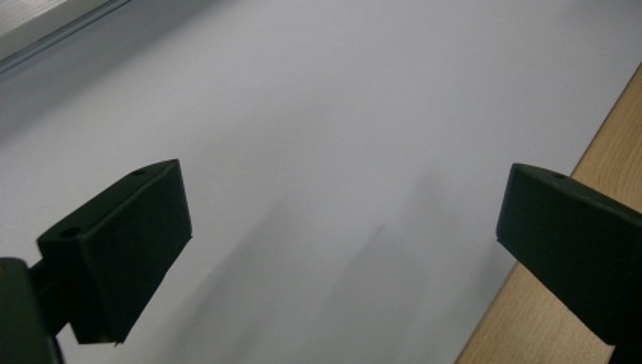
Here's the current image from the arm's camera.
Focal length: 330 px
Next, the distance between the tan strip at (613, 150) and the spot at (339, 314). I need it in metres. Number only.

0.137

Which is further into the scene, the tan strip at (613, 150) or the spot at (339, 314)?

tan strip at (613, 150)

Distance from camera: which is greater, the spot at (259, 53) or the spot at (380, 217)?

spot at (259, 53)

